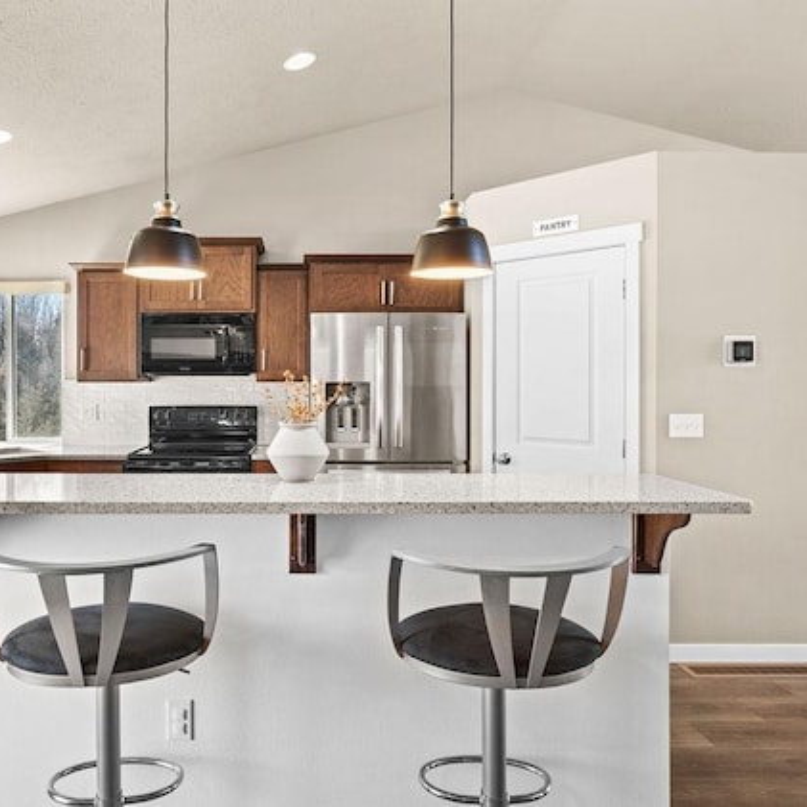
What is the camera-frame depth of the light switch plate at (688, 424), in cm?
393.9
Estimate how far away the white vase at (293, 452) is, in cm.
239.6
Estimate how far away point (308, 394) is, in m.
2.44
